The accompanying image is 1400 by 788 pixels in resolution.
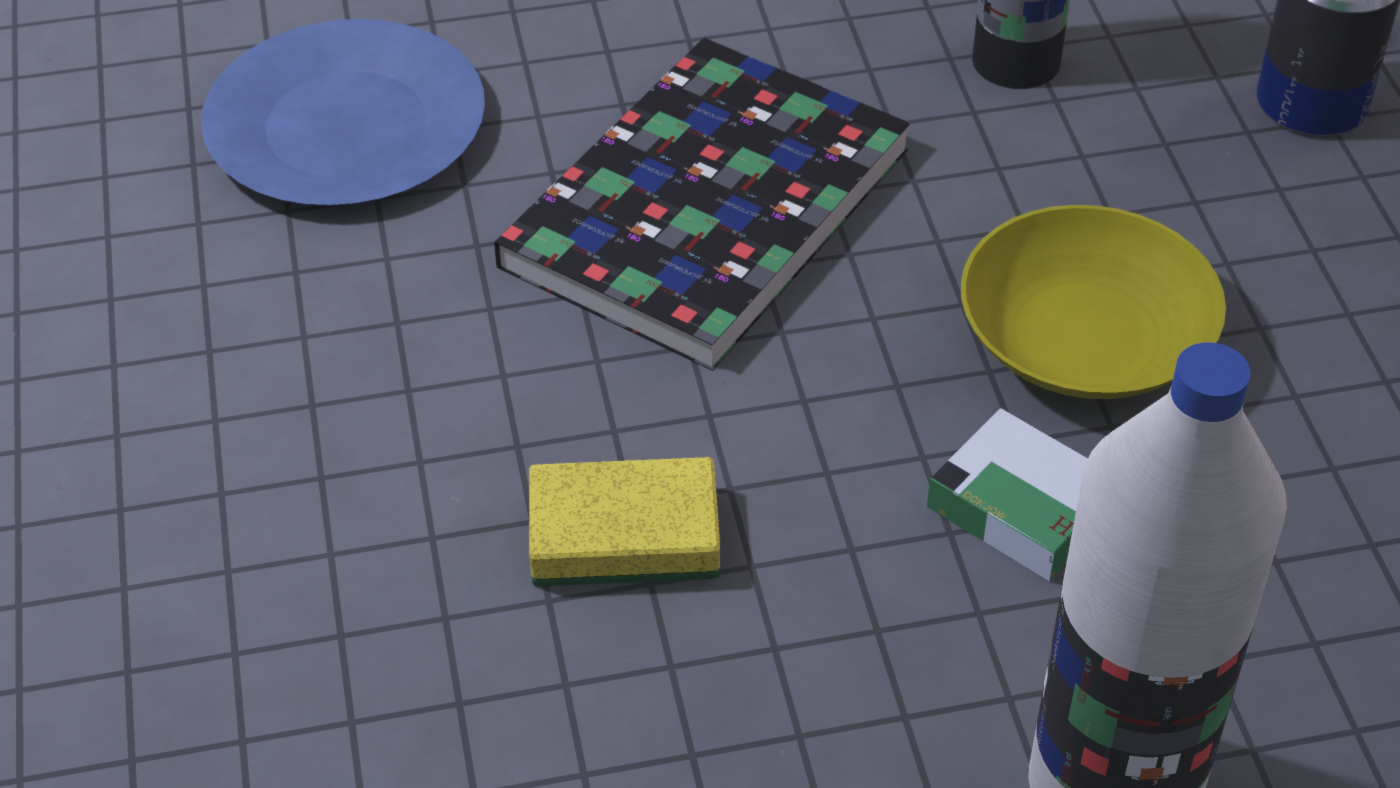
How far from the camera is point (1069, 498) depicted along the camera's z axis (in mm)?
1252

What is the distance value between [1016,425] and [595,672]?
0.921ft

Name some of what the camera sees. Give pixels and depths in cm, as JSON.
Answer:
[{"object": "plate", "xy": [342, 111], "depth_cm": 150.6}, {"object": "bowl", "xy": [1090, 299], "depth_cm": 138.5}]

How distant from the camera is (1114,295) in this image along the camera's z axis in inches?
54.62

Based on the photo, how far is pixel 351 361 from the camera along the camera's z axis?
136.0 cm

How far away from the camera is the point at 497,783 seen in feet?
3.810

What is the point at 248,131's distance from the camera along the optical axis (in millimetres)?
1487

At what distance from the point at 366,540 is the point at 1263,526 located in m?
0.525

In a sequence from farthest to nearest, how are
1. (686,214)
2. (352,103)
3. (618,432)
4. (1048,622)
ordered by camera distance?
1. (352,103)
2. (686,214)
3. (618,432)
4. (1048,622)

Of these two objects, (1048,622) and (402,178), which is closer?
(1048,622)

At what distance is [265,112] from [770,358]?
39.7 cm

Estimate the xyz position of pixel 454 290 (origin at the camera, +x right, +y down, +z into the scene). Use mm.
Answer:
(-151, -64, 1399)

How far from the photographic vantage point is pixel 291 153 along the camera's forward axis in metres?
1.479

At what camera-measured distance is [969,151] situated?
1482mm

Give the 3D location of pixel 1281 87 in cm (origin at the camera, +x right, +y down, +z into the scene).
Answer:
(37.8, -19.9, 147.3)

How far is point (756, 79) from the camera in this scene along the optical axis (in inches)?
58.91

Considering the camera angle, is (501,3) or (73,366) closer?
(73,366)

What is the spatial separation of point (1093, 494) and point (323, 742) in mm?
438
